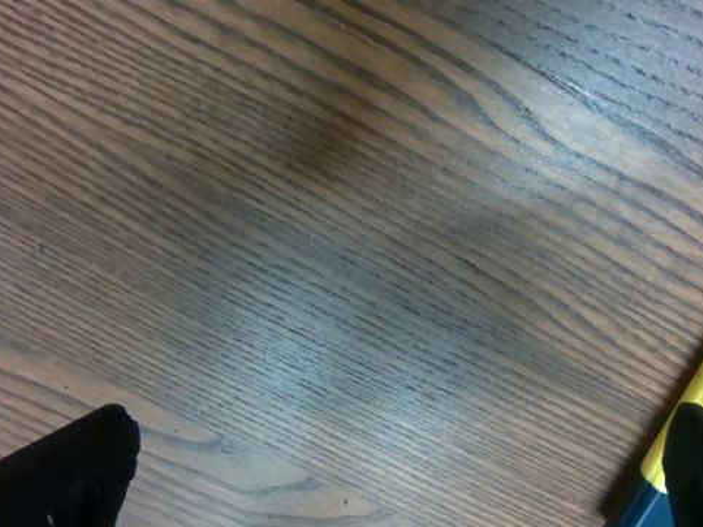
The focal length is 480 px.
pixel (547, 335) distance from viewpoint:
0.150 metres
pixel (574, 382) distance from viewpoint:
0.154 metres
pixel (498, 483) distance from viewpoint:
0.173 metres
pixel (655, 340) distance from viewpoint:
0.144 metres
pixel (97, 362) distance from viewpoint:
0.184 metres
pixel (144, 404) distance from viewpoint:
0.187 metres
